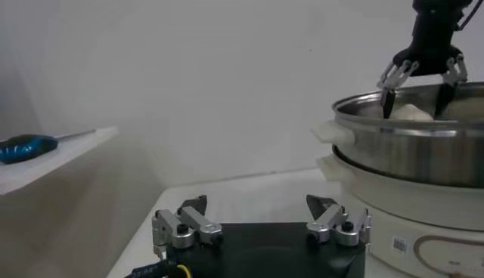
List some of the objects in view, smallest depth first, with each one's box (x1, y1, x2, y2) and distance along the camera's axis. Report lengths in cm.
white electric steamer pot: [313, 83, 484, 278], 27.2 cm
white shelf: [0, 127, 118, 195], 32.7 cm
blue screwdriver: [0, 130, 95, 164], 40.1 cm

